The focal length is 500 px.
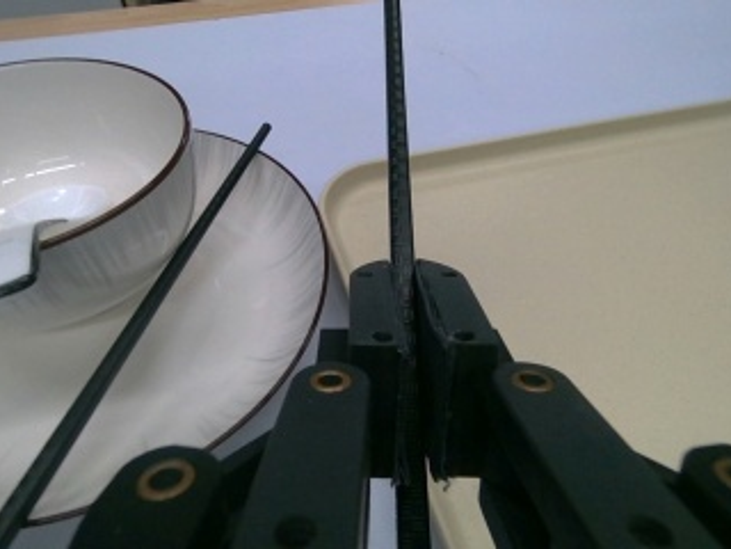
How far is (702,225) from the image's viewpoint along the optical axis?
0.253 meters

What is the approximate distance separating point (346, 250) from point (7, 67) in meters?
0.155

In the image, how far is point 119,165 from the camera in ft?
0.685

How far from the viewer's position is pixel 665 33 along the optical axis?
0.399 m

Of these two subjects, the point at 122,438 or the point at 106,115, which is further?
the point at 106,115

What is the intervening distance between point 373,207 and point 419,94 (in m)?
0.115

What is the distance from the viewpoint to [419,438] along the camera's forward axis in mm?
86

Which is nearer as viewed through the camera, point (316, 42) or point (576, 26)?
point (316, 42)

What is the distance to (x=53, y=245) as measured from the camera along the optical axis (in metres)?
0.133

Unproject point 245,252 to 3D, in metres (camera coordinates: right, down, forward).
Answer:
(-0.054, -0.010, 0.220)

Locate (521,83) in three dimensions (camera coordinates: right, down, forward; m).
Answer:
(0.106, -0.130, 0.339)

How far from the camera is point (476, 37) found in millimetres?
380

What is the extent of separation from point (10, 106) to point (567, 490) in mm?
232

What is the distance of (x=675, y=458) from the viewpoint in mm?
176

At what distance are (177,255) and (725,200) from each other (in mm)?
276

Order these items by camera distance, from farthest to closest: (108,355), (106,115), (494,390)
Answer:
1. (106,115)
2. (108,355)
3. (494,390)

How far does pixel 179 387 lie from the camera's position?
0.588 ft
